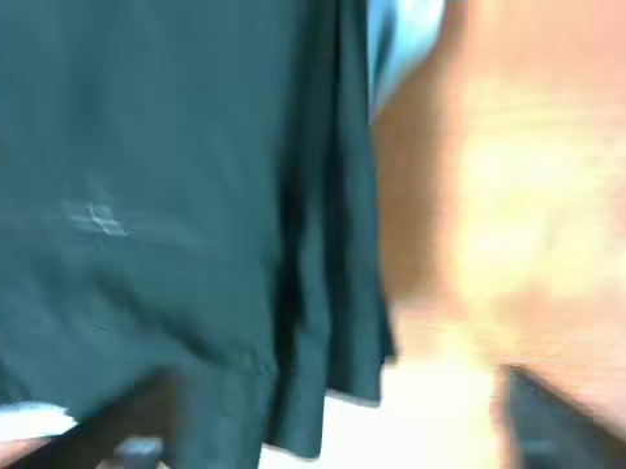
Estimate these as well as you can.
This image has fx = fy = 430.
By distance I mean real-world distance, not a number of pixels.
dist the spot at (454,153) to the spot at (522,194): 39 millimeters
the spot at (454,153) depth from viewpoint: 210 millimeters
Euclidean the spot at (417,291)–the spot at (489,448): 95 millimeters
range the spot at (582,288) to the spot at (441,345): 76 millimeters
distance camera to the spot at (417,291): 223 millimeters
